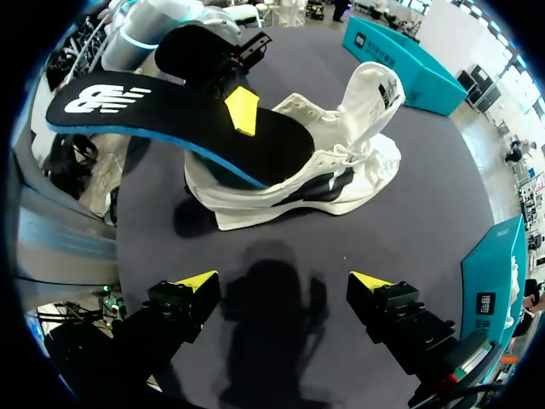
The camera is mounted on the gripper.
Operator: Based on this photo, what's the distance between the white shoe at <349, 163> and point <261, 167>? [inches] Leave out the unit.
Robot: 3.3
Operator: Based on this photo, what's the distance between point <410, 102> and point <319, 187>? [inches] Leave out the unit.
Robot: 16.3
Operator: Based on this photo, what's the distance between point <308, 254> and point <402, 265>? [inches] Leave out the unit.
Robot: 6.1
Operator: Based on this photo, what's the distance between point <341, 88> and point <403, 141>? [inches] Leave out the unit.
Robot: 7.1
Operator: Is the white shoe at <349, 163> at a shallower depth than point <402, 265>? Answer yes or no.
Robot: Yes
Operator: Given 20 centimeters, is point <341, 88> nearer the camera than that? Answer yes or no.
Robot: No
